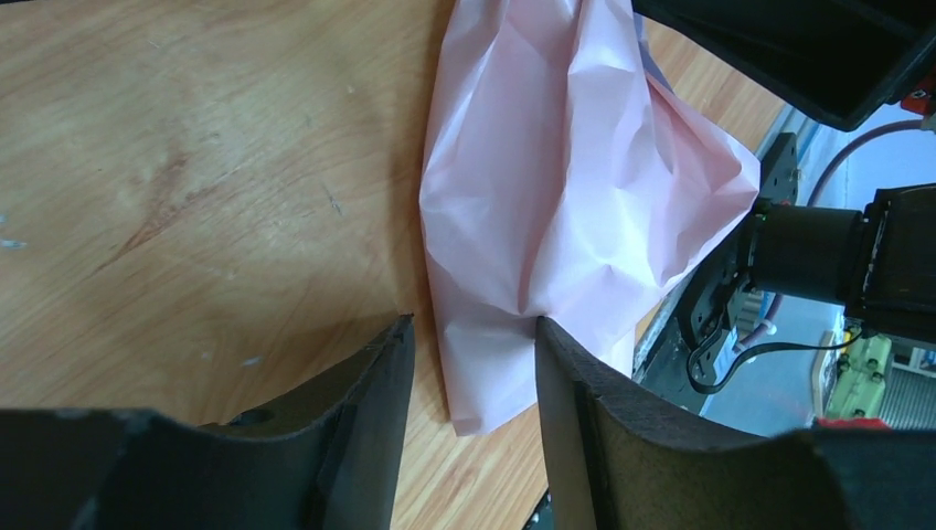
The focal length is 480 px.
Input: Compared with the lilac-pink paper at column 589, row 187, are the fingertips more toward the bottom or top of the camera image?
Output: bottom
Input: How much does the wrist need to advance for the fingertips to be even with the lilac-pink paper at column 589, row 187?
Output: 0.024 m
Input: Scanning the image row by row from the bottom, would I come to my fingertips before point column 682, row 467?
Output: no
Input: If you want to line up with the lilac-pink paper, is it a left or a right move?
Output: right
